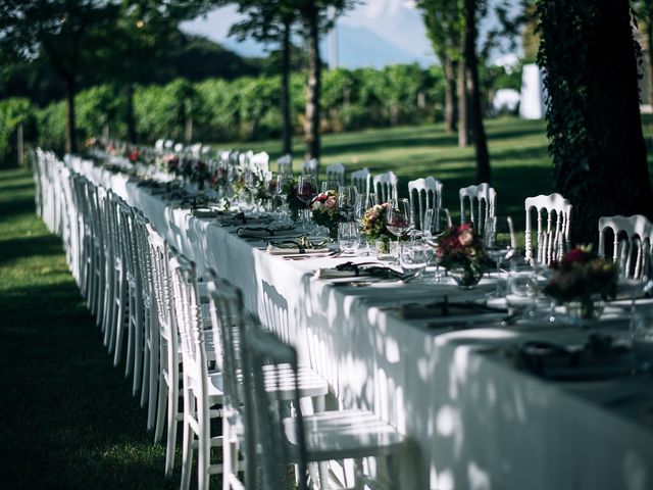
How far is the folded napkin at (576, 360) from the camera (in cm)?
309.6
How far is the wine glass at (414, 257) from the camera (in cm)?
508.2
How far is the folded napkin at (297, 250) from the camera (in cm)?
589.1
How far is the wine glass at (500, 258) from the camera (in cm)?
480.1
